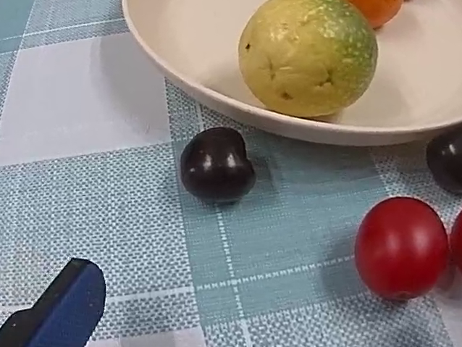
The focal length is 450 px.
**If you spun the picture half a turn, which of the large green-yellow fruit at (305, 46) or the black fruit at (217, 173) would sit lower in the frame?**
The large green-yellow fruit

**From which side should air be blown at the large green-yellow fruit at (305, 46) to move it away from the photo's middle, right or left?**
Left

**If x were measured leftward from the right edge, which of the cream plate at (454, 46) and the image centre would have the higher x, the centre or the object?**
The centre

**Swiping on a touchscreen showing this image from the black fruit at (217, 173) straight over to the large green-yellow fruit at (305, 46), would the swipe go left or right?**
Right

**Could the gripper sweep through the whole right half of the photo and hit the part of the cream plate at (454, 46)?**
Yes

